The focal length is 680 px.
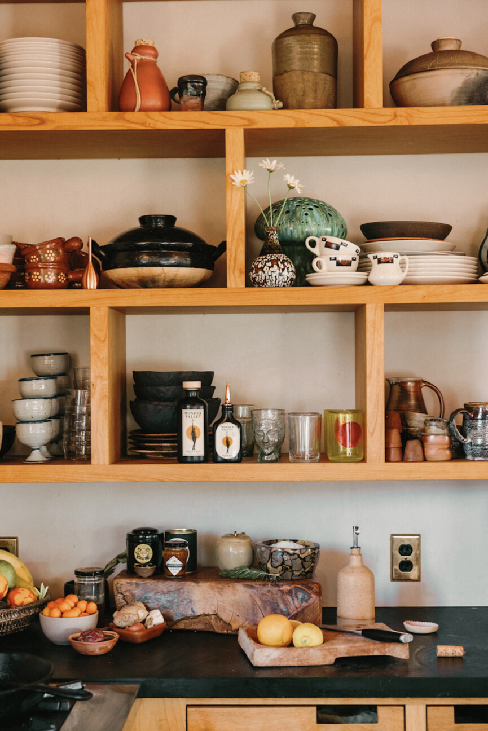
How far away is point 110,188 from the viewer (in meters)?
1.94

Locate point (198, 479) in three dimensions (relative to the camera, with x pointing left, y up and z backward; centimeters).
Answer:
(11, -27, -164)

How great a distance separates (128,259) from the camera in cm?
168

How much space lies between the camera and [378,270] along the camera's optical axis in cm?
165

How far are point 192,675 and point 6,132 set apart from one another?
1.34 m

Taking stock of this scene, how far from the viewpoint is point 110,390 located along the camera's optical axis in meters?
1.69

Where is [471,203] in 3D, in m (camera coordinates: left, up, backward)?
(-0.64, 0.45, -1.92)

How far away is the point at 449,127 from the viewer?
167 centimetres

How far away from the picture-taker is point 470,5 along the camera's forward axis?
191 cm

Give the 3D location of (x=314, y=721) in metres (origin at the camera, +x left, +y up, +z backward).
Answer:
(-0.15, -0.74, -1.42)

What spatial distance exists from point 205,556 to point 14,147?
1222 mm

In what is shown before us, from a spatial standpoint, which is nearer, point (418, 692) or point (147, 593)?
point (418, 692)

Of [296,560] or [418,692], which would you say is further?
[296,560]

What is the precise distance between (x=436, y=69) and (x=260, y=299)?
2.34 feet

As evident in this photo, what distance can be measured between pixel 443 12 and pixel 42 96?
1.13 metres

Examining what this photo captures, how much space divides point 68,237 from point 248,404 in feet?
2.29

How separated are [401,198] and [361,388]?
22.4 inches

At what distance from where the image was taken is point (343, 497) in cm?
190

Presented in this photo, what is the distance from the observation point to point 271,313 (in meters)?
1.91

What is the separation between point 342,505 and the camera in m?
1.90

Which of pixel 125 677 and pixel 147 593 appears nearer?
pixel 125 677
